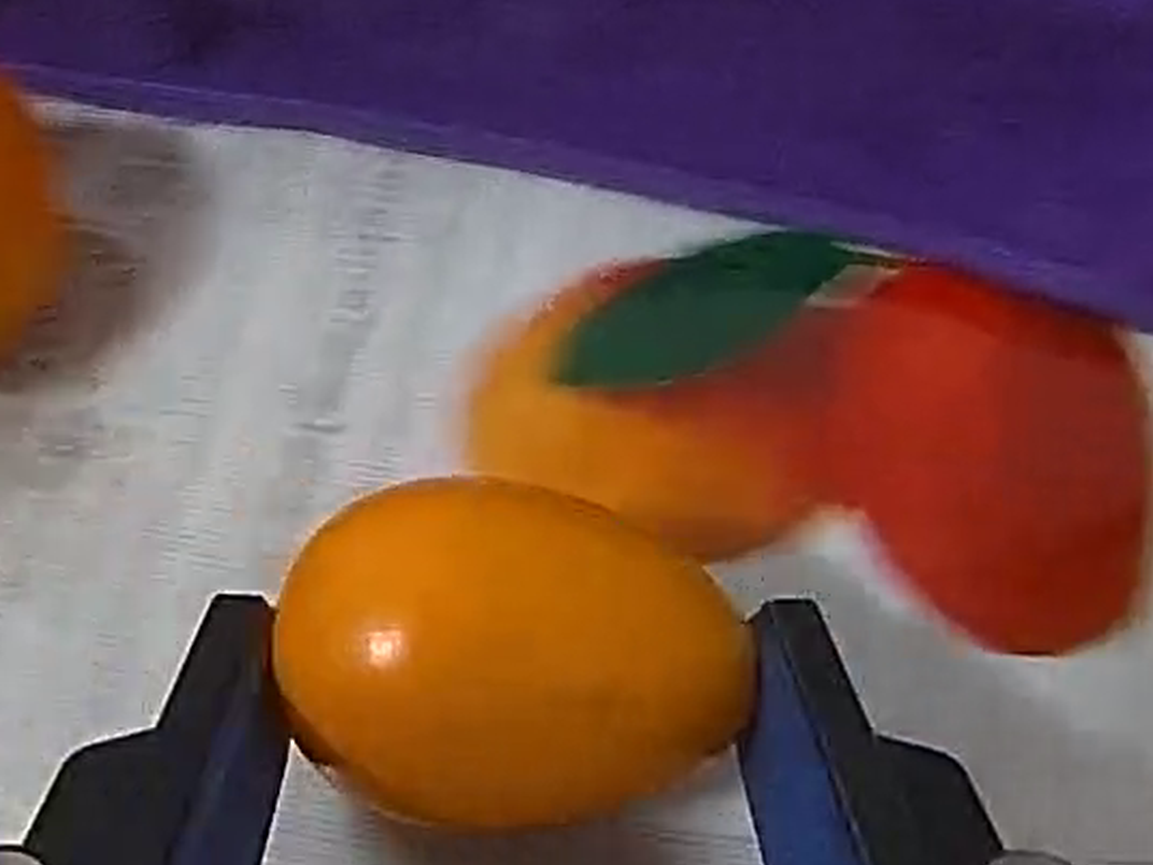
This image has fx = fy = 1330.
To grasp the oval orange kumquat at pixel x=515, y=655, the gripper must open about 3.9 cm.
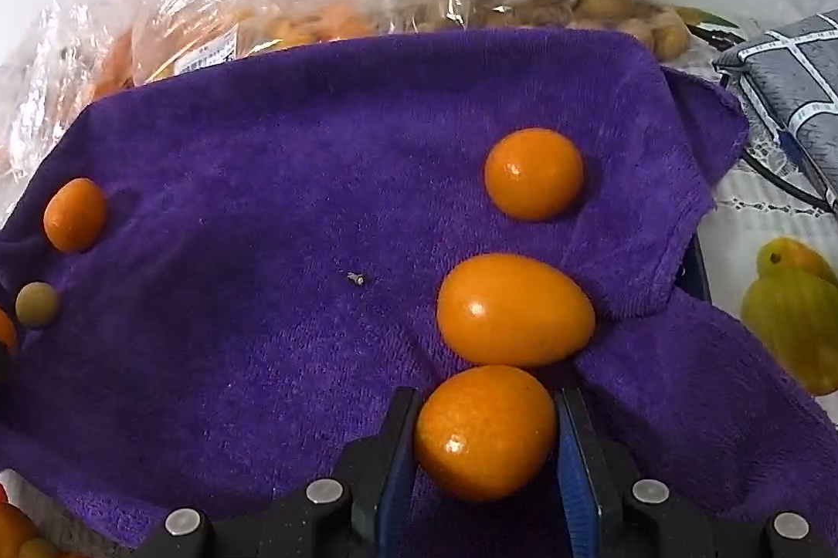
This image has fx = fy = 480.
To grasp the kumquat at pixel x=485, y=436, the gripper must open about 3.3 cm.
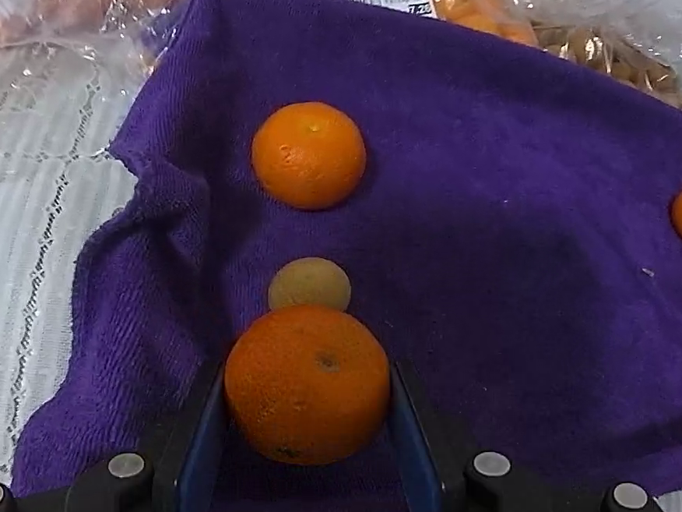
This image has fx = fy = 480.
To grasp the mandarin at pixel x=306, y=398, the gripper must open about 3.7 cm.
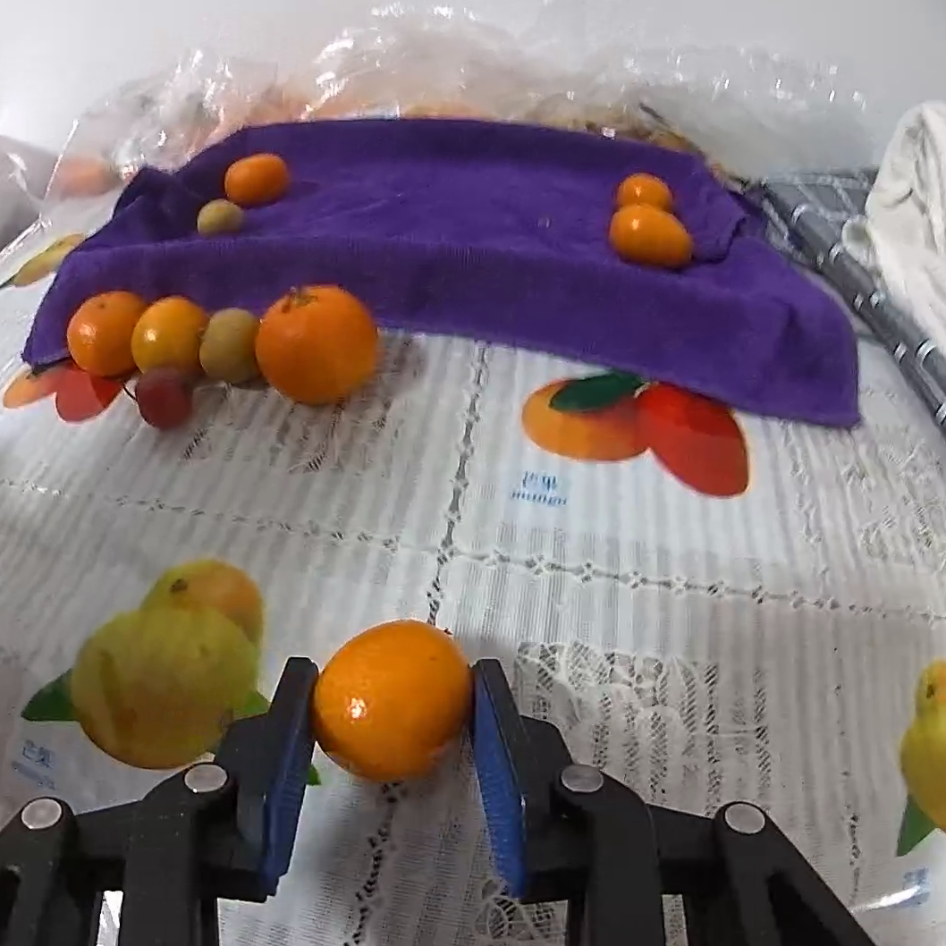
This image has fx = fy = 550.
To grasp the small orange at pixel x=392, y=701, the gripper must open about 2.9 cm.
